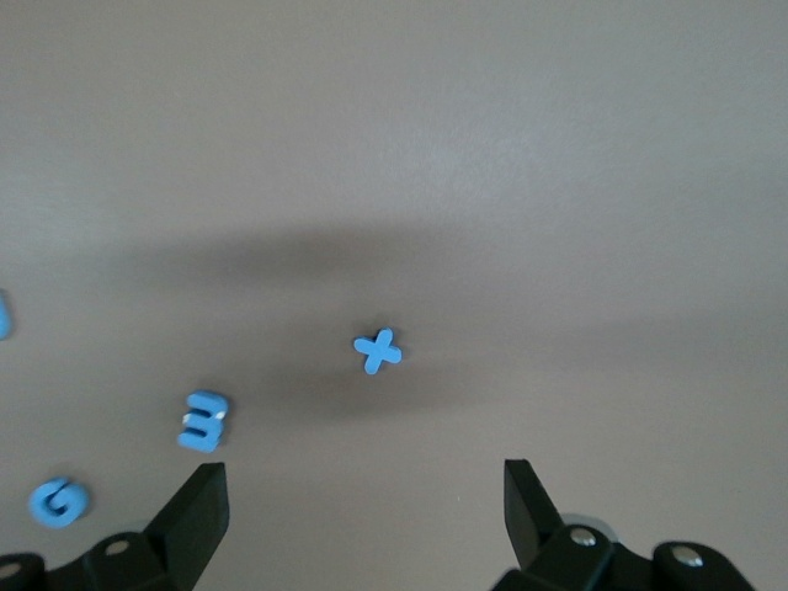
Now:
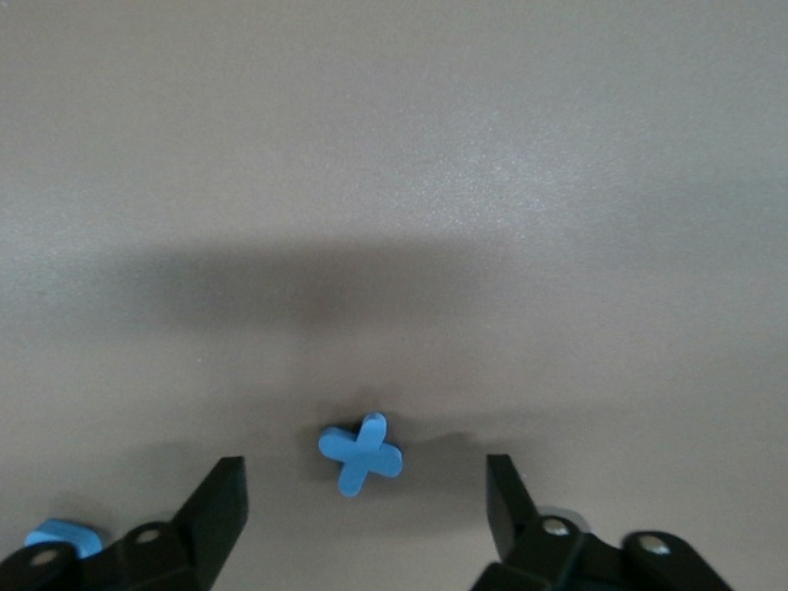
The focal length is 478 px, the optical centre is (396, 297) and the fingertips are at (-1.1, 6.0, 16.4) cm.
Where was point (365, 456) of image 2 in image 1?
[380, 351]
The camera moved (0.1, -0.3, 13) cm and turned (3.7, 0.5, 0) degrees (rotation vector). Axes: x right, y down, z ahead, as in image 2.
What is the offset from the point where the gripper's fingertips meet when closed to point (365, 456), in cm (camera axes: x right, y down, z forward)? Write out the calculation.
In image 1: (380, 351)
Lens distortion: small
With the camera's turn undone = (380, 351) rotated by (-3.7, -0.5, 0) degrees = (376, 383)
Disparity in y = 383 - 456 = -73 px
Pixels from centre = 383 - 297 = 86 px
Depth = (focal length * move down - pixels from centre * move ahead) / disparity = (478 * (-0.3) - 86 * 13) / (-73) = (-143.4 - 1118) / (-73) = -1261.4 / (-73) = 17.3 cm
Right of the camera = (x - centre x) * depth / focal length = (365 - 396) * 17.3 / 478 = -1.1 cm
Down from the camera = (y - centre y) * depth / focal length = (456 - 297) * 17.3 / 478 = 5.8 cm
Offset = (right, down, depth) - fingertips = (-1.1, 5.8, 17.3) - (-1.1, 6.0, 16.4) = (0.0, -0.2, 0.9) cm
Would the fingertips close on that exact spot? maybe
